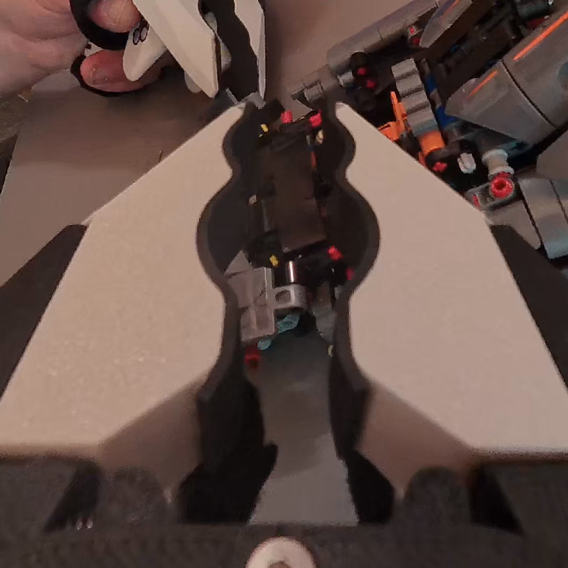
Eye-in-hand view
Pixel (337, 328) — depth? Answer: 3.2in.
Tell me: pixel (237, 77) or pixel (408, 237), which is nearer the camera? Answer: Pixel (408, 237).
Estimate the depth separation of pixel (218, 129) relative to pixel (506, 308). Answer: 1.3in.
